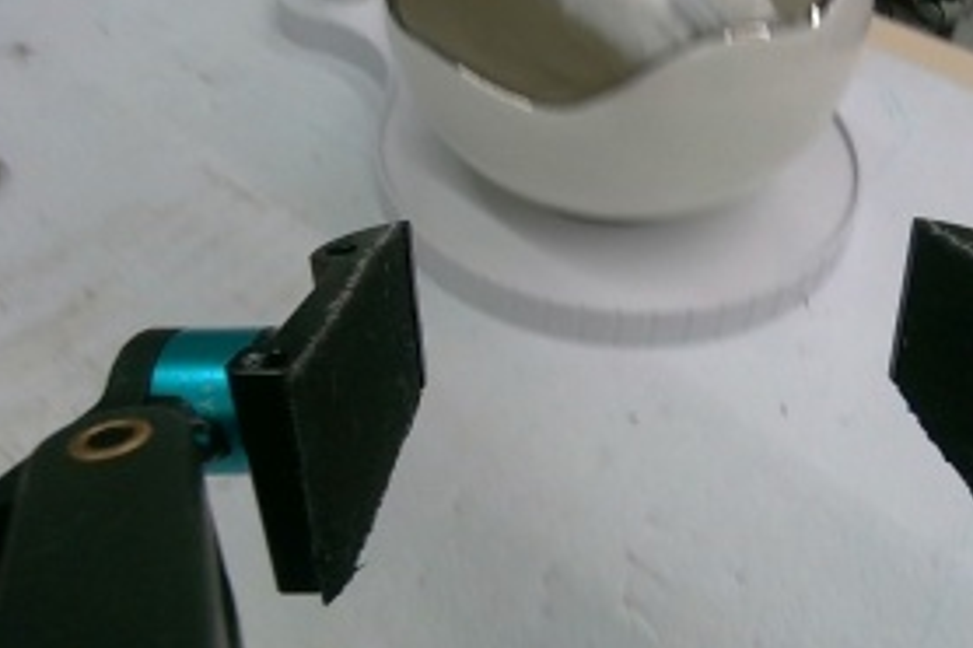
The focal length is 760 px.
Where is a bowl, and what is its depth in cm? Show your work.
Position in the image: (628, 138)
Edges: (397, 57), (855, 57)
Apparent size = 855 - 397 = 458 px
Actual size ≈ 11.6 cm
Depth = focal length * actual size / apparent size = 760 * 11.6 / 458 = 19.2 cm
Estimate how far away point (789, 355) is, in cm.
22.3
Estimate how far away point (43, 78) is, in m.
0.282
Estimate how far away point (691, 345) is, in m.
0.223
